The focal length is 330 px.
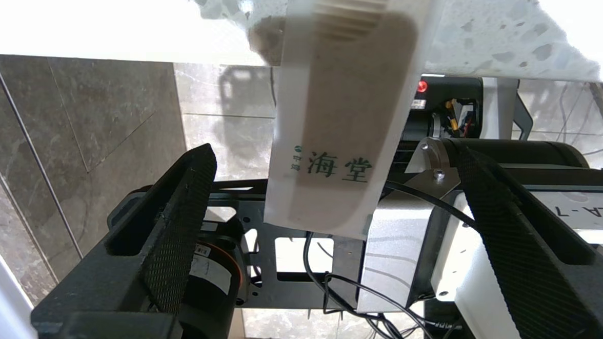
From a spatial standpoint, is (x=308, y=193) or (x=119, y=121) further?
(x=119, y=121)

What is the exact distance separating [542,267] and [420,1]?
71mm

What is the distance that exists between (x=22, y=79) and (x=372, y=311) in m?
0.55

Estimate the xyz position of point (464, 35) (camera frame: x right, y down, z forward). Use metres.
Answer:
(0.044, -0.036, 0.088)

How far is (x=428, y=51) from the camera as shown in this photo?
0.296ft

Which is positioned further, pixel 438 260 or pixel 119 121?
pixel 119 121

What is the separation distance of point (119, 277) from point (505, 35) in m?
0.11

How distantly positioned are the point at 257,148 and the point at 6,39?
1021mm

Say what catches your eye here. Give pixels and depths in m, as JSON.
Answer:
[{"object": "flat packet", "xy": [341, 140], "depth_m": 0.102}]

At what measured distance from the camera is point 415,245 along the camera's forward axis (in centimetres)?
29.8

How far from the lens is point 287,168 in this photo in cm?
11.0

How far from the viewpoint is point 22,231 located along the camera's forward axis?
1.599ft

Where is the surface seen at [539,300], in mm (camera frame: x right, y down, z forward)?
(57, 32, 77)

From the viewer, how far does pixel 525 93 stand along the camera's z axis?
0.97m

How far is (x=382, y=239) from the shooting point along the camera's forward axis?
0.29m

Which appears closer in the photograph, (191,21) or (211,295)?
(191,21)

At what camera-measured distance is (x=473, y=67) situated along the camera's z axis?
3.65 inches

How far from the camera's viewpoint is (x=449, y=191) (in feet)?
0.97
